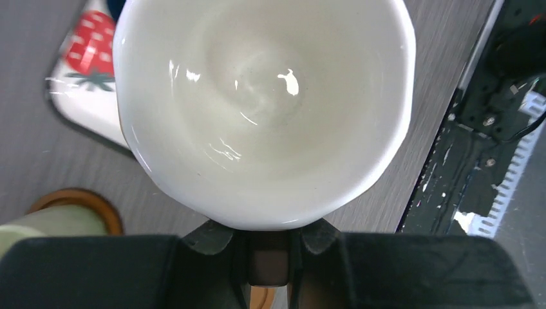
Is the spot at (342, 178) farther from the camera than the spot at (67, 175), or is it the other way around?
the spot at (67, 175)

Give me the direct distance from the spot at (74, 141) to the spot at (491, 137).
~518 mm

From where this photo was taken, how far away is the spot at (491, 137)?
~358 mm

